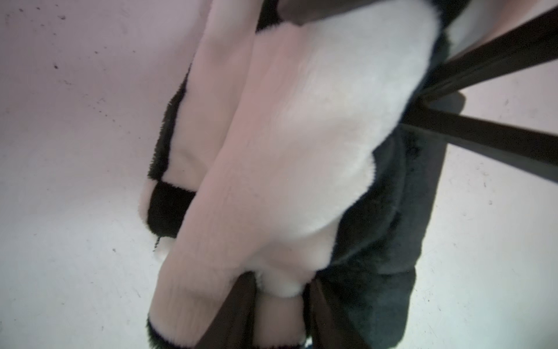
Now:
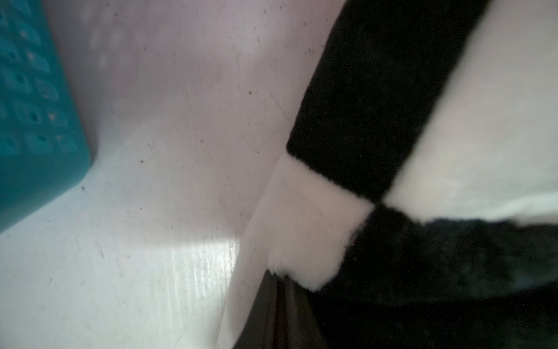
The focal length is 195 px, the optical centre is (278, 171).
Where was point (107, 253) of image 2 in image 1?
[143, 292]
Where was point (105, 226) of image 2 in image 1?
[137, 272]
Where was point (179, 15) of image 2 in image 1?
[160, 109]
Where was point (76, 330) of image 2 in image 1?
out of view
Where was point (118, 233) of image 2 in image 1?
[148, 274]
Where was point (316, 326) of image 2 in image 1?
on the gripper
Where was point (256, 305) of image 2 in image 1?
on the gripper
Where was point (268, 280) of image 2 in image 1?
on the gripper
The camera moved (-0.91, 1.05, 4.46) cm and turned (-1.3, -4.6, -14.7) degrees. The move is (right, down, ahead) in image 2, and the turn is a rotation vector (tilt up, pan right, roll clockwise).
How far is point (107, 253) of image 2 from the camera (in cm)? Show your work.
Same point in image 1: (143, 292)
Lens distortion: small, but non-square pixels can throw off triangulation
Estimated depth ≈ 11.3 cm
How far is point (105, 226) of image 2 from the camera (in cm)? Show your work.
Same point in image 1: (137, 272)
Lens distortion: small, but non-square pixels can throw off triangulation
Estimated depth ≈ 11.1 cm
